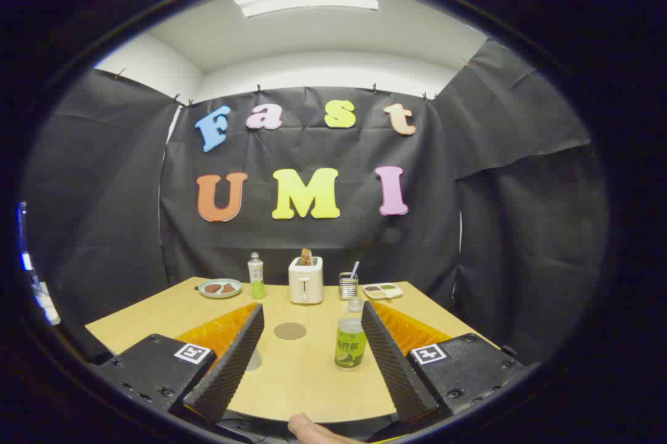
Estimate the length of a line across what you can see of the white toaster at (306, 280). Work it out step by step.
True span ≈ 12.7 cm
Edges: (288, 280), (322, 280)
Span in pixels = 322 - 288 = 34 px
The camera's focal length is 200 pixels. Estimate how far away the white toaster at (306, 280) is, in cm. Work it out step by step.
Depth = focal length · true span / span in pixels = 200 · 12.7 / 34 = 74.7 cm
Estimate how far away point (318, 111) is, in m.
1.046
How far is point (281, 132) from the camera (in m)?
1.043
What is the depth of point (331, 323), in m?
0.561
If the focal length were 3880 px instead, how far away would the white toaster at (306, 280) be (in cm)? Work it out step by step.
Depth = focal length · true span / span in pixels = 3880 · 12.7 / 34 = 1449.3 cm
